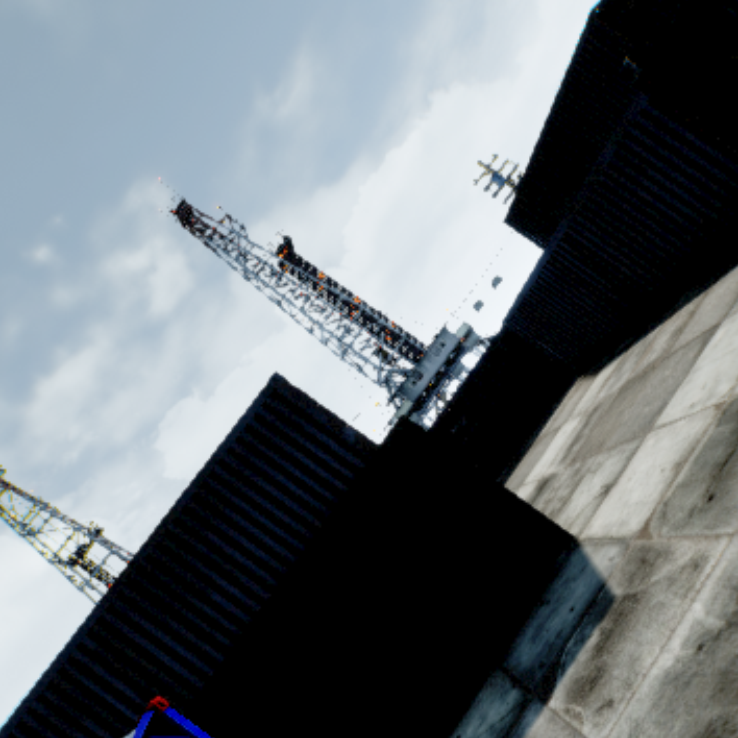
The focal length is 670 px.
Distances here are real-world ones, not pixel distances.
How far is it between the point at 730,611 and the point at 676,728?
899mm

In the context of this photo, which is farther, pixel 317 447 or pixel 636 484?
pixel 317 447

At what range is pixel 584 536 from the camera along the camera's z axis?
28.2ft

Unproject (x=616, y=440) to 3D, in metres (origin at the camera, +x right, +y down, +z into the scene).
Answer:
(4.07, 1.25, 10.69)

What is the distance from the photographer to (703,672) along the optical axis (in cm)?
403

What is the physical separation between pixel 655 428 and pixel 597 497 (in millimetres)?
1273

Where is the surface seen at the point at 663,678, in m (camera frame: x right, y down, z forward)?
(2.12, 2.24, 4.40)

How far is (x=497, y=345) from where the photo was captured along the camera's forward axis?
24.5 metres

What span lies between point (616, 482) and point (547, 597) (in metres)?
1.93

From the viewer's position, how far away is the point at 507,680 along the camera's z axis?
742 cm

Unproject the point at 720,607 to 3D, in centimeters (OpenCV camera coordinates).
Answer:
(249, 171, 440)

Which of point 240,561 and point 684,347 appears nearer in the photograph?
point 684,347

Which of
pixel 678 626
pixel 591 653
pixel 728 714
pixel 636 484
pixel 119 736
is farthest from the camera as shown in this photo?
pixel 119 736

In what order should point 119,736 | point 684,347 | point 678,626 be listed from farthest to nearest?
point 119,736 > point 684,347 > point 678,626

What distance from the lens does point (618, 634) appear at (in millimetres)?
5578

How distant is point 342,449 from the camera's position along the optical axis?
13.8 m

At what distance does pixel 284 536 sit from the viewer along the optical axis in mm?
13259

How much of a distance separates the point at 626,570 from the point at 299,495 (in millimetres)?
8151

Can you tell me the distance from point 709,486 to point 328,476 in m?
8.67

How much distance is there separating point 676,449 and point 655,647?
11.0ft

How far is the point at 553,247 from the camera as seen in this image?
16.1m

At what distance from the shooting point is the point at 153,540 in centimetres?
1322

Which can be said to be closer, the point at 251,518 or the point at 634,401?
the point at 634,401
